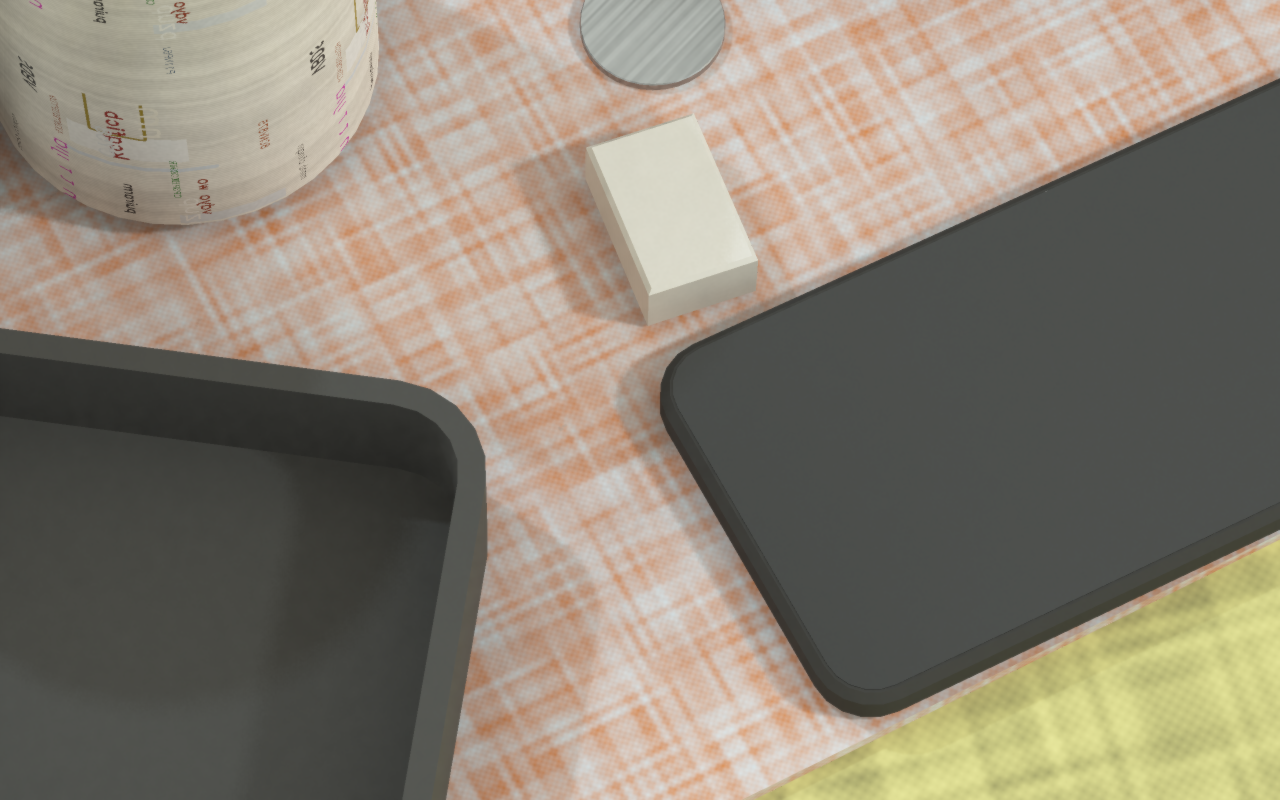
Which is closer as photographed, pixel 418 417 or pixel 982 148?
pixel 418 417

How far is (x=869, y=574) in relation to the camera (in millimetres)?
798

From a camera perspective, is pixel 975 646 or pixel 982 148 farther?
pixel 982 148

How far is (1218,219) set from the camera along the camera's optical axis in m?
0.83

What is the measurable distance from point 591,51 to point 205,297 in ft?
0.26

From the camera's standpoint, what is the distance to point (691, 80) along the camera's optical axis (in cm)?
84.9

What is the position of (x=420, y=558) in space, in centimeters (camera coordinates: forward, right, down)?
(80.4, -3.6, 2.6)

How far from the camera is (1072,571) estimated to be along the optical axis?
799 mm

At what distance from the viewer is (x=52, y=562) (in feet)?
2.63

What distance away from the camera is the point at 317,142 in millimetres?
824

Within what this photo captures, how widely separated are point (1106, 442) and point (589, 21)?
12.0 cm

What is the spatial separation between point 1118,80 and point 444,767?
6.95 inches

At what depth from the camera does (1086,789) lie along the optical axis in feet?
2.60

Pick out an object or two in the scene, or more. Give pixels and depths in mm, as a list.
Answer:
- block [671,219]: 823 mm

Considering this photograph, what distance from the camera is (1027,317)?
2.689ft

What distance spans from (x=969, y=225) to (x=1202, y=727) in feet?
0.31

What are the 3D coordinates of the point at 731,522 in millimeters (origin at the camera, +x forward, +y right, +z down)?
(803, 15, 20)
